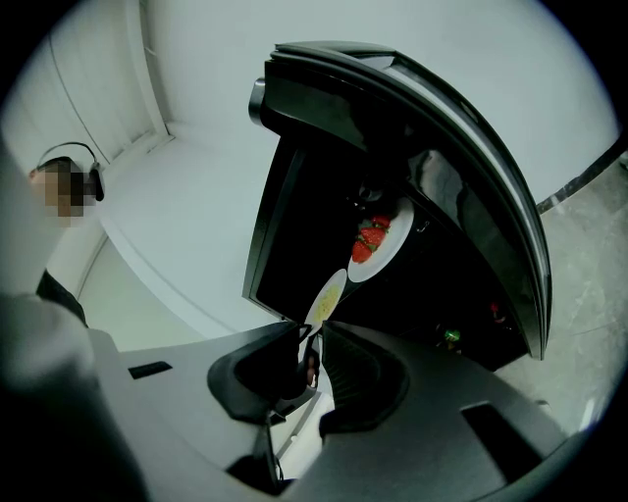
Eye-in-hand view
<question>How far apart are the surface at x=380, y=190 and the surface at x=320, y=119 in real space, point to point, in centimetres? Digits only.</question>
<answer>11.1</answer>
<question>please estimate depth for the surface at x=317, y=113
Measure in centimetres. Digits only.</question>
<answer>7.1</answer>
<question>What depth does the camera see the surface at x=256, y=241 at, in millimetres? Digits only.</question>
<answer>209</answer>
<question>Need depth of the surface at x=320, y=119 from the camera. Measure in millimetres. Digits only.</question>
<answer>74</answer>
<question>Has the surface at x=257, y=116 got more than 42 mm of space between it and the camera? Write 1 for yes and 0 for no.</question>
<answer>1</answer>
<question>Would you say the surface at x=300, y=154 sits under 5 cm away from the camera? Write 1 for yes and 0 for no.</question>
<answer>0</answer>
